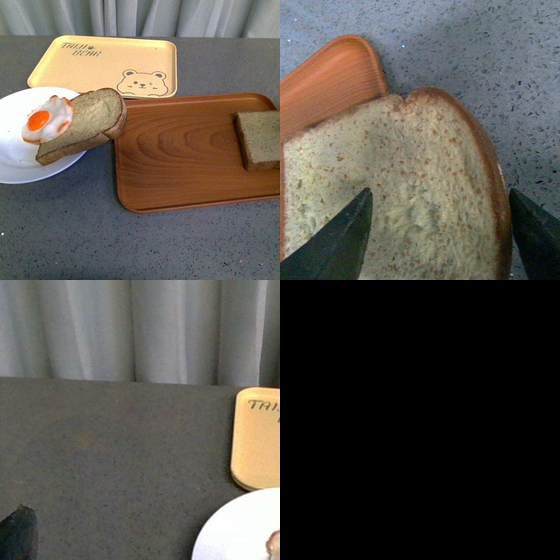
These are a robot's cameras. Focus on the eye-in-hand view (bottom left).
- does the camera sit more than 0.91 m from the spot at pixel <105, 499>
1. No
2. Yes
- 1
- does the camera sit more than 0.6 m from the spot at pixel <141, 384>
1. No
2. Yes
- 2
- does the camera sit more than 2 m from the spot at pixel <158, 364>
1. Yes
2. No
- 2
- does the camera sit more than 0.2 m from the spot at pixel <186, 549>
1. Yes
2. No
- 1
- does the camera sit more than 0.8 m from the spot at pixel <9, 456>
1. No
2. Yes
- 1
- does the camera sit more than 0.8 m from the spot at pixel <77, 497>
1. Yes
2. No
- 2
